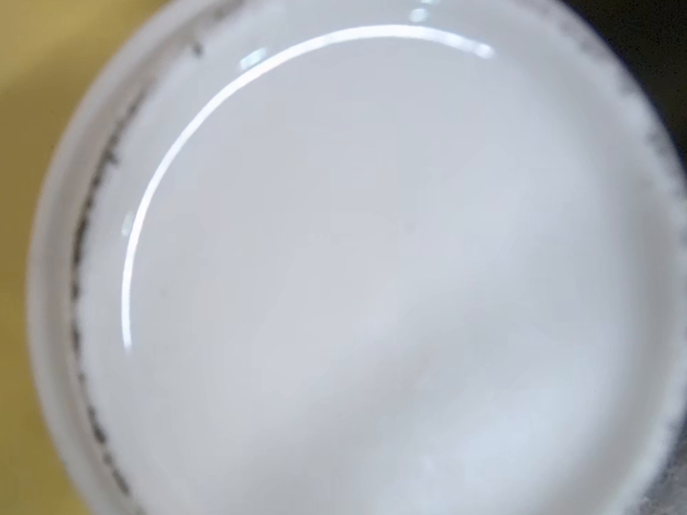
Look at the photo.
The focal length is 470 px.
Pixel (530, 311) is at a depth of 6.0 centimeters.
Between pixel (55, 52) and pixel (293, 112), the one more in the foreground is pixel (293, 112).
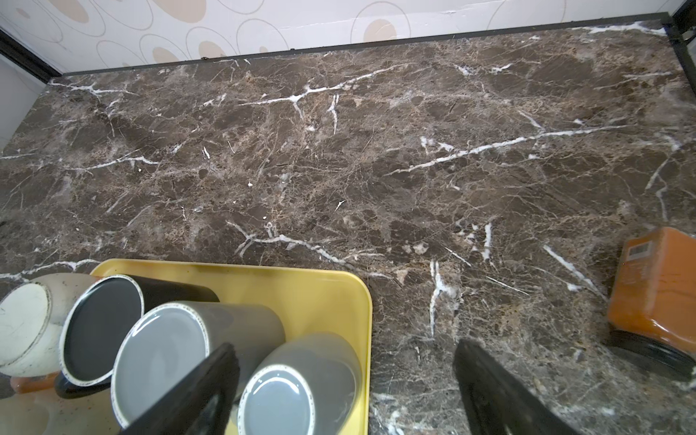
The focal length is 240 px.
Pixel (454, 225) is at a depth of 27.6 centimeters.
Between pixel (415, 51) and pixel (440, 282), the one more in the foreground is pixel (440, 282).
